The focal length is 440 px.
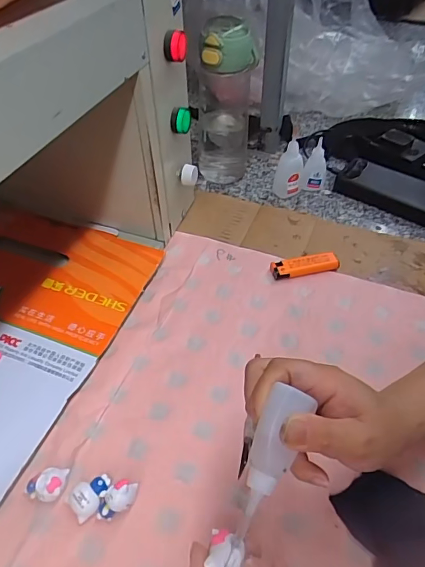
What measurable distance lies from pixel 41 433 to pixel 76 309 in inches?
5.42

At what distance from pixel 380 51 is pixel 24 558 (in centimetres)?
82.9

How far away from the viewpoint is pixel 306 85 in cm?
75.5

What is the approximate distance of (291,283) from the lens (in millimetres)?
509

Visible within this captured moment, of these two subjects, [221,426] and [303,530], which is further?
[221,426]

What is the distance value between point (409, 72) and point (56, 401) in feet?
2.338

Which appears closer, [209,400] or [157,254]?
[209,400]

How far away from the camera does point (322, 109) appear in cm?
78.3

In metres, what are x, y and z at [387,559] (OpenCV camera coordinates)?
(0.128, 0.201, 0.319)

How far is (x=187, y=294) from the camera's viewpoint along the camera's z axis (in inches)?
19.90

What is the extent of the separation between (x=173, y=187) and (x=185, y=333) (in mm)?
198

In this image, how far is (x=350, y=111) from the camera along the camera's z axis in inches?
30.75

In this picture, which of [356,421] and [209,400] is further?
[209,400]

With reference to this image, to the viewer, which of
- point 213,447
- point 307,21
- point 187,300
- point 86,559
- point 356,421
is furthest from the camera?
point 307,21

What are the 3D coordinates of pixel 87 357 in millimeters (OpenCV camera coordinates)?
(-123, 73, 432)

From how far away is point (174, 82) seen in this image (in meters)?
0.470

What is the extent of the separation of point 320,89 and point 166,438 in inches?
25.40

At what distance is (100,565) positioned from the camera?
32.3cm

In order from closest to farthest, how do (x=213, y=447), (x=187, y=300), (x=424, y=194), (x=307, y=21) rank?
(x=213, y=447) → (x=187, y=300) → (x=424, y=194) → (x=307, y=21)

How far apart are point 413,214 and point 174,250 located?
32.2 centimetres

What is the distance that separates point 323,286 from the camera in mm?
506

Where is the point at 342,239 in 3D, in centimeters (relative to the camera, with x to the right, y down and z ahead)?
(16.7, -5.6, 56.1)

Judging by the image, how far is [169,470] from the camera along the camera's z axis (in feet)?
1.214
